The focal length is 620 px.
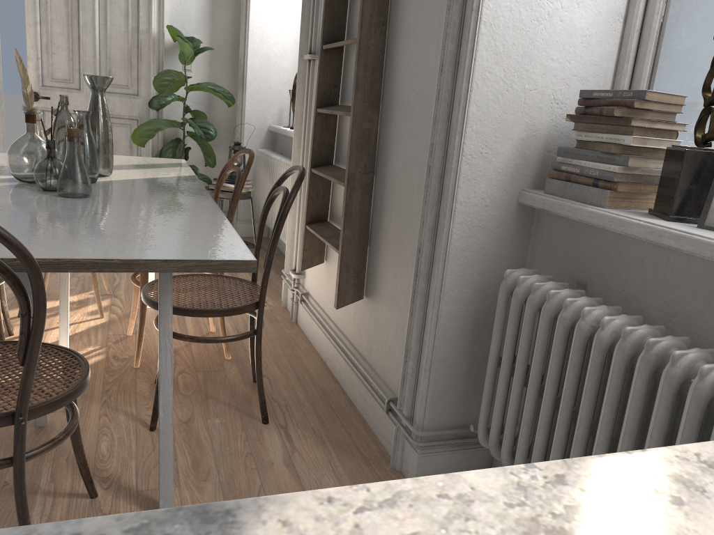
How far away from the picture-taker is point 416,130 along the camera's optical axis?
1.96 m

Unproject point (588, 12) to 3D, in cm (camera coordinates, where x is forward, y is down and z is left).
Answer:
(171, -72, -64)

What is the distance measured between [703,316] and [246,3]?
177 inches

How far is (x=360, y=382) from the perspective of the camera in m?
2.39

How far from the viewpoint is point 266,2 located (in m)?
4.83

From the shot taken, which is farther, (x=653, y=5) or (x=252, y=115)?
(x=252, y=115)

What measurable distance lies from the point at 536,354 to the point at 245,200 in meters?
4.01

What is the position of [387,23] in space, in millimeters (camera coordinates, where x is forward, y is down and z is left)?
(2167, -875, -106)

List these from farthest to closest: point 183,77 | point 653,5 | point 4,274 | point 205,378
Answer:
point 183,77
point 205,378
point 653,5
point 4,274

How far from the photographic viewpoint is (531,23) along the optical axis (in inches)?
65.3

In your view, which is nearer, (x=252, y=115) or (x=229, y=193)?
(x=229, y=193)

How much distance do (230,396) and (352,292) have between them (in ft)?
2.07

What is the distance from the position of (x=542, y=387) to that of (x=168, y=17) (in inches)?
180

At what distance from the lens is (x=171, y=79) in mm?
4905

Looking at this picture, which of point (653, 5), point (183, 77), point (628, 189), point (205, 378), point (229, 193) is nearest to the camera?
point (628, 189)

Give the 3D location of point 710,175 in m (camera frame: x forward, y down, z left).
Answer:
(1.35, -0.21, -0.77)

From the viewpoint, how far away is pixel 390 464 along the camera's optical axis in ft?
6.69

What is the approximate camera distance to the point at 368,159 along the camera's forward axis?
7.42ft

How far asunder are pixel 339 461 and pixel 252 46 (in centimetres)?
381

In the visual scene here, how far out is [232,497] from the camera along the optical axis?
5.94ft

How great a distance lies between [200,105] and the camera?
5226 mm

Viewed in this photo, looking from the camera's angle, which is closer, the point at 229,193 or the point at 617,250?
the point at 617,250

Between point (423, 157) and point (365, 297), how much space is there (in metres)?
0.69
